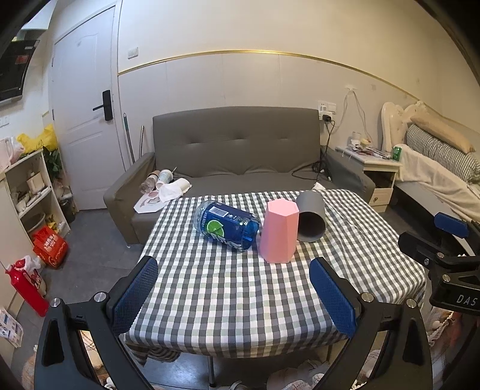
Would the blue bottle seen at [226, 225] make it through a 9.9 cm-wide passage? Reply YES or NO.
YES
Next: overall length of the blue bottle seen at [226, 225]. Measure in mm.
120 mm, roughly.
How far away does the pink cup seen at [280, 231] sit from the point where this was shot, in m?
Roughly 0.270 m.
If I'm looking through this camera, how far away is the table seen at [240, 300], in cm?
That's 24.1 cm.
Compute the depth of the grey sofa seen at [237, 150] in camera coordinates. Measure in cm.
116.7 cm, roughly.
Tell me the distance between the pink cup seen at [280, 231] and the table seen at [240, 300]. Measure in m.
About 0.118 m.
